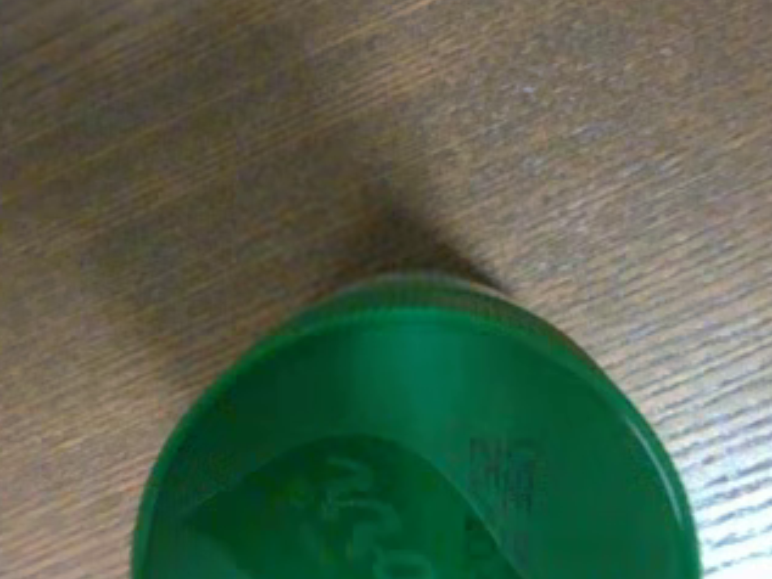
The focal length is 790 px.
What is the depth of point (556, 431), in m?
0.09
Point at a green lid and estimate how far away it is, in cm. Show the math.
Pixel: (417, 565)
Opposite edges: (142, 509), (687, 509)
Size in pixels = 687 - 142 = 545 px
Actual size ≈ 6.2 cm
Depth = focal length * actual size / size in pixels = 790 * 6.2 / 545 = 9.0 cm
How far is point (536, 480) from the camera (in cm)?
8.8
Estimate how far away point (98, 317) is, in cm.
17.5
